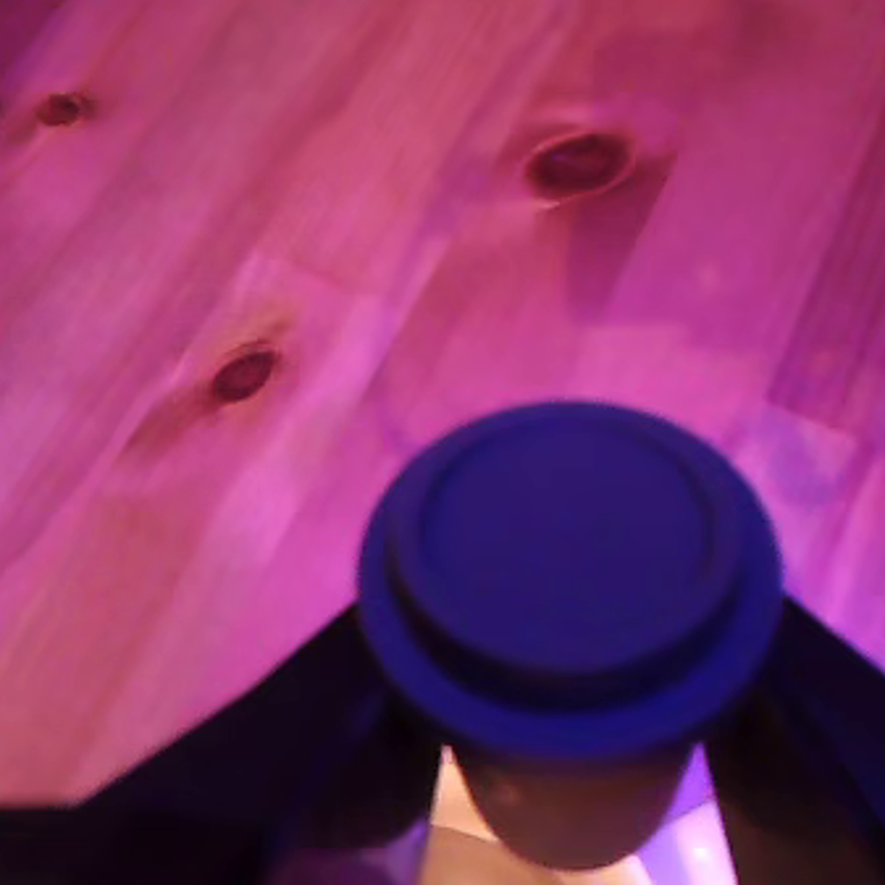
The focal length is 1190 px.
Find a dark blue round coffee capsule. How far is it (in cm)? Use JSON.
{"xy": [571, 576], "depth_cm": 8.4}
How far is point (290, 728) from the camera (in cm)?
9.1
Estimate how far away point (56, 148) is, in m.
0.323
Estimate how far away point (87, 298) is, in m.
0.303
